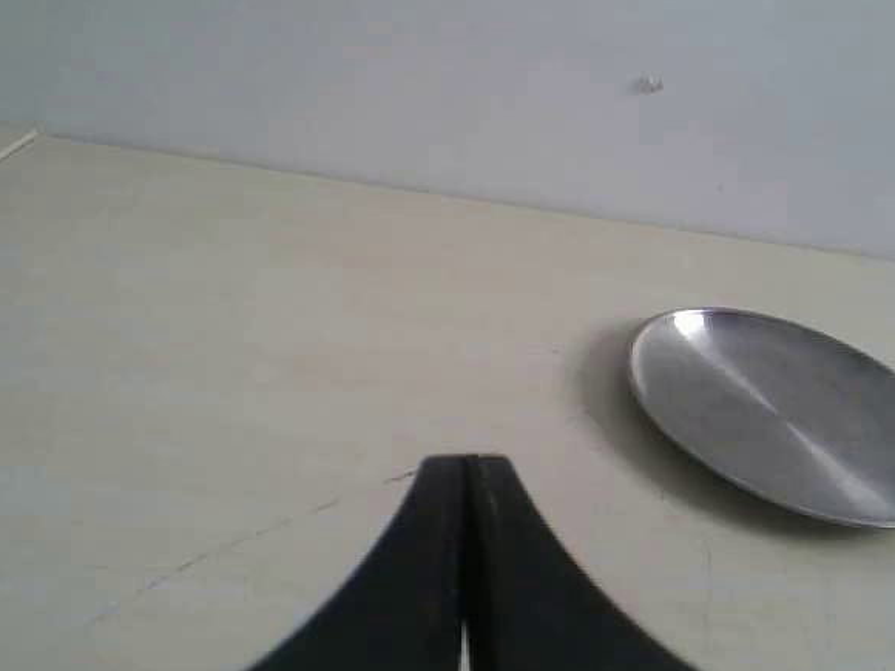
How far must I translate sideways so my jaws align with the plate at pixel (798, 414)? A rough figure will do. Say it as you would aloud. Twenty-one centimetres to the right.
how much further does the gripper need to advance to be level with the plate at pixel (798, 414)
A rough figure will do. Say it as you would aloud. Thirty-three centimetres.
